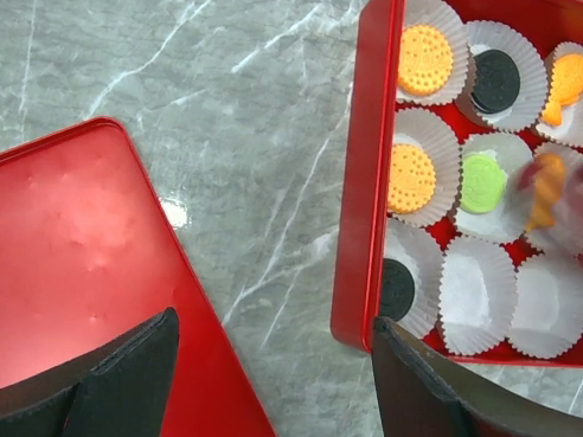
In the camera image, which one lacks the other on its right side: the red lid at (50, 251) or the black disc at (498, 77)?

The black disc

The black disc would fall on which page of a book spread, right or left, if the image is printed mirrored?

Left

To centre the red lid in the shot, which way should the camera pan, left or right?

Left

